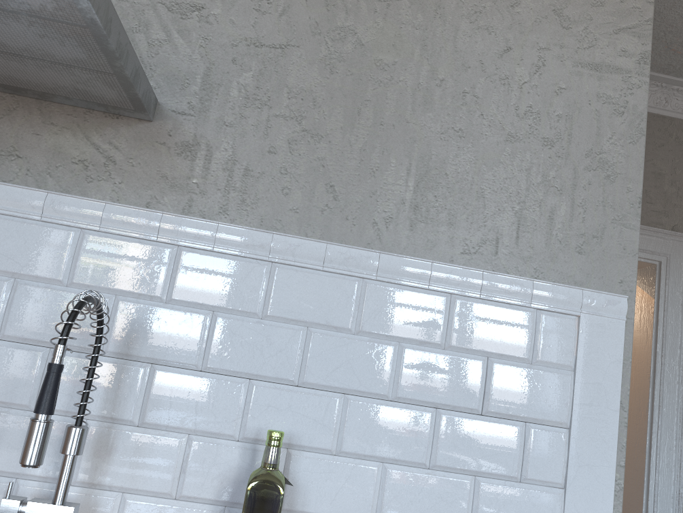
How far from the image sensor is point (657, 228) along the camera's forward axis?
350 centimetres

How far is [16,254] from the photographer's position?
1.20 metres

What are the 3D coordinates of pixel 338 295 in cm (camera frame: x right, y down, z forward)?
(-1, 8, 124)

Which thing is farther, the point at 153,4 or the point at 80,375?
the point at 153,4

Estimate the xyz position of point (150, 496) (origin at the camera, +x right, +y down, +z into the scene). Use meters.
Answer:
(-0.36, 0.45, 1.15)

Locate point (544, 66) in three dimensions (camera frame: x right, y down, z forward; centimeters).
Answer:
(49, -46, 143)

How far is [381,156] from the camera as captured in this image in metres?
1.35

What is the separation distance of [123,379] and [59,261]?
0.86ft

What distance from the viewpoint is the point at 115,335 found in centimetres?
118

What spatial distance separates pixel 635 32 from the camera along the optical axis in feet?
4.83

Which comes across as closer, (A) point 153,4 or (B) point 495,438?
(B) point 495,438

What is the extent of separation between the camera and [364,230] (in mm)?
1313

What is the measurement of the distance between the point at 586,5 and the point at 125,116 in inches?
44.6

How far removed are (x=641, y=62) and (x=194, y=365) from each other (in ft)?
4.16

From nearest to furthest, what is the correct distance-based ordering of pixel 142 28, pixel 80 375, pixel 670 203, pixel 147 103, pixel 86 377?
pixel 86 377
pixel 80 375
pixel 147 103
pixel 142 28
pixel 670 203

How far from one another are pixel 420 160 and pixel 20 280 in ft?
2.81

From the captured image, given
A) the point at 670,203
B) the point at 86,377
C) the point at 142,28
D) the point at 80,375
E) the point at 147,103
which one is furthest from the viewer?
the point at 670,203

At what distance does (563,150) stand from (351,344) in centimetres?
68

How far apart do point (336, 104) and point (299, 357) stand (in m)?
0.57

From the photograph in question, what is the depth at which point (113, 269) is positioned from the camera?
1.21m

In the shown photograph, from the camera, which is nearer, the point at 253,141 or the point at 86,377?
the point at 86,377

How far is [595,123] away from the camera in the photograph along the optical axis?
141 cm

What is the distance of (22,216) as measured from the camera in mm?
1211
